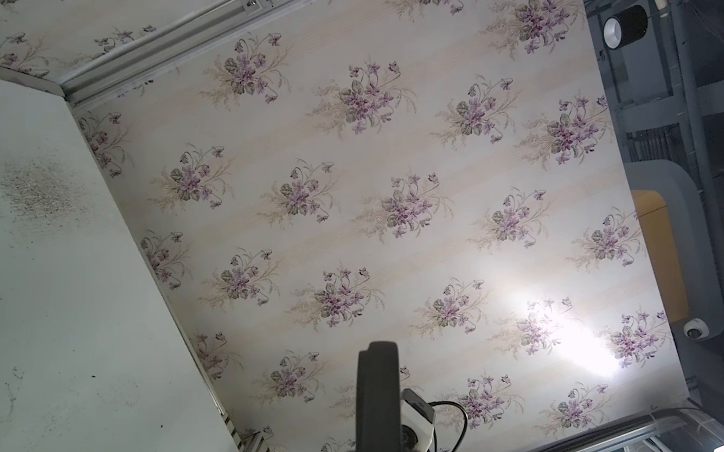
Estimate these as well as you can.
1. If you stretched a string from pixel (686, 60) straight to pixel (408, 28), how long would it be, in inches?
roughly 83.2 in
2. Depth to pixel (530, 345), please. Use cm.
Estimated at 77.6 cm.
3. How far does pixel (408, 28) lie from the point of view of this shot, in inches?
Around 28.4 in.
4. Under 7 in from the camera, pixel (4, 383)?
no
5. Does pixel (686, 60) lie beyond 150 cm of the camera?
yes
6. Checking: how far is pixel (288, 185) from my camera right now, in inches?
Maybe 30.0 in.
